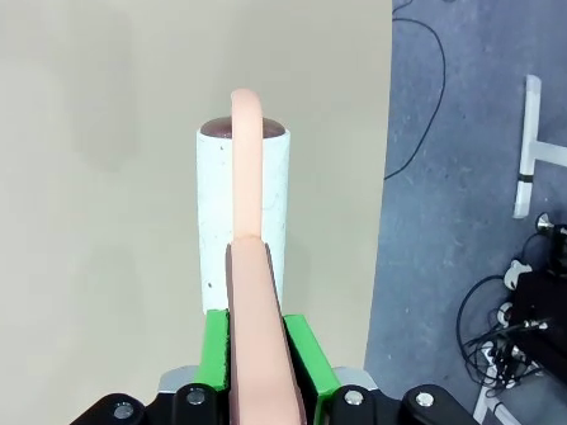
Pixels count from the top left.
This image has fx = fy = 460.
**Does the spot at pixel (554, 104) fall at a range of less than 3m from the camera?**
yes

**How far is it from the spot at pixel (494, 94) over to the roller at (242, 207)? Tell me briefly.**
Approximately 1.50m.

**I want to know how far the spot at pixel (523, 156) is from the camera. Tell me briefly.**
1.47m or so.

**Range to the roller at (242, 207)? Tell me briefly.**
About 0.18m.

**Camera distance of the spot at pixel (494, 94)? Answer in a sentence.**
It's about 1.42m away.

**If I'm looking through this camera, how far away is the spot at pixel (145, 254)? Tell me briefly.**
Around 0.40m.

**Of the spot at pixel (416, 277) and the spot at pixel (130, 424), which one is farther from the camera? Answer in a sentence.**
The more distant is the spot at pixel (416, 277).

**Find the distance between the spot at pixel (429, 103) and the camera. Tell me briefly.**
About 1.38m.

